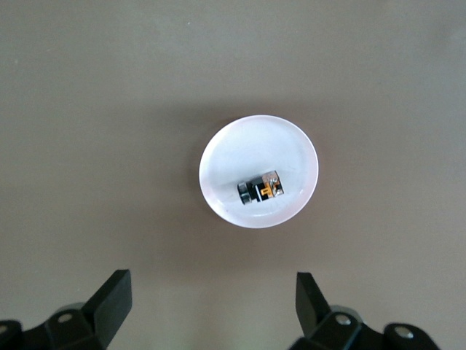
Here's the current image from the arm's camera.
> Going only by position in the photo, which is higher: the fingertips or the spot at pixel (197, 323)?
the fingertips
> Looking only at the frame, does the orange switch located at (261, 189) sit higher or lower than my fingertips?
higher
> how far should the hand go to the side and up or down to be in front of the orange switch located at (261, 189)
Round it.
5 centimeters right, then 1 centimeter up
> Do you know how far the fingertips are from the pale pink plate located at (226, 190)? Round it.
30 centimeters
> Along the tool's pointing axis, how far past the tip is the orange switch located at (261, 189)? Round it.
26 centimeters
